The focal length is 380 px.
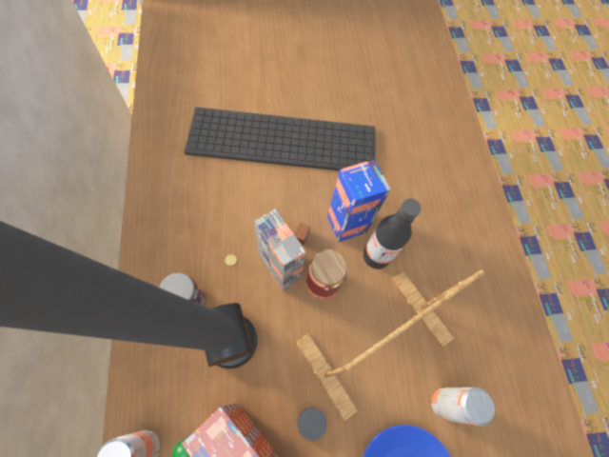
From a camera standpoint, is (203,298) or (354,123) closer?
(203,298)

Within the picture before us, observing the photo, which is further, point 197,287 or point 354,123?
point 354,123

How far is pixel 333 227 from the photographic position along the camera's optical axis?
81.5 cm

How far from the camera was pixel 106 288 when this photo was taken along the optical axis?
10.88 inches

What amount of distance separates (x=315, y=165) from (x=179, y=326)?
1.819 feet

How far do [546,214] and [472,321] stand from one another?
1.251 m

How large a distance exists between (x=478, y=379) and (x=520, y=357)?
0.330 feet

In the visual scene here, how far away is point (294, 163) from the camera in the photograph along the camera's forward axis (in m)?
0.871

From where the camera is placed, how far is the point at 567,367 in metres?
1.476

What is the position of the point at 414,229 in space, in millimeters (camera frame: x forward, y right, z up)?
(839, 240, -3)

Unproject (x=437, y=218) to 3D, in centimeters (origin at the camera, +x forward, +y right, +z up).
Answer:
(85.4, 29.4, 2.2)

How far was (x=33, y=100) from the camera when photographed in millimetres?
852

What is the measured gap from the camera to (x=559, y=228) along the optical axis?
5.614 feet

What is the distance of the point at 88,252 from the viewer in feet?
3.471

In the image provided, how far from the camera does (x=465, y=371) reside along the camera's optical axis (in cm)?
72.9

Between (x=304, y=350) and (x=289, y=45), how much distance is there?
2.576 ft

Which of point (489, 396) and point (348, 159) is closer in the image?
point (489, 396)
